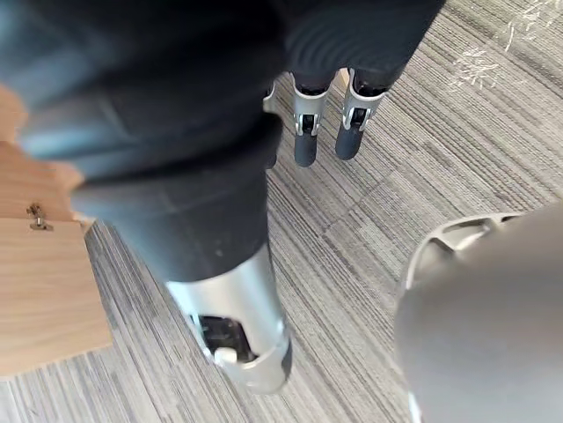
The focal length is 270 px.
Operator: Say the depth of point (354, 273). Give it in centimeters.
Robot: 57.4 cm
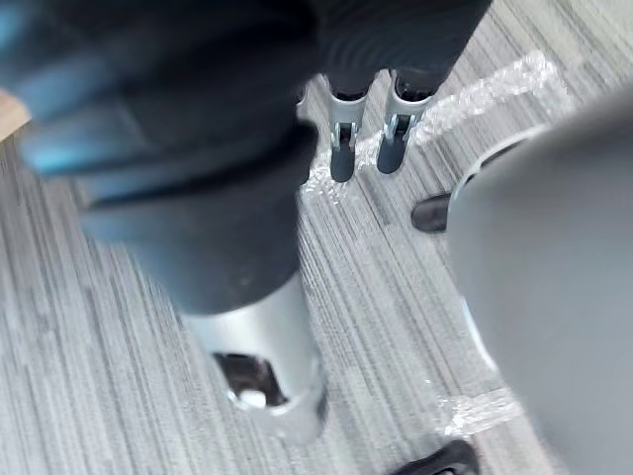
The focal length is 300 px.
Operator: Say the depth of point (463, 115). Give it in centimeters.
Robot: 55.6 cm
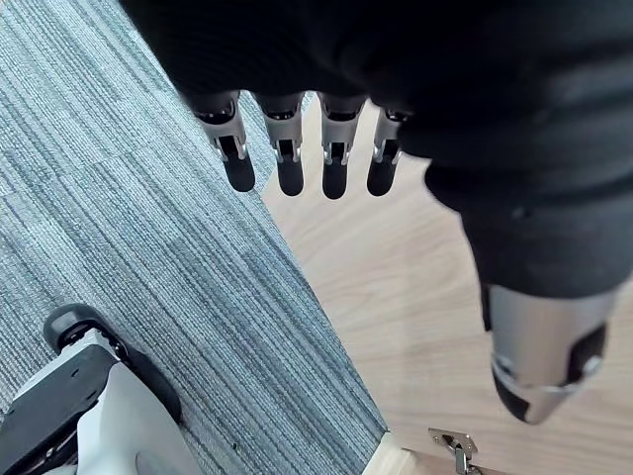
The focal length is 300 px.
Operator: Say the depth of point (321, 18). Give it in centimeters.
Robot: 4.7 cm
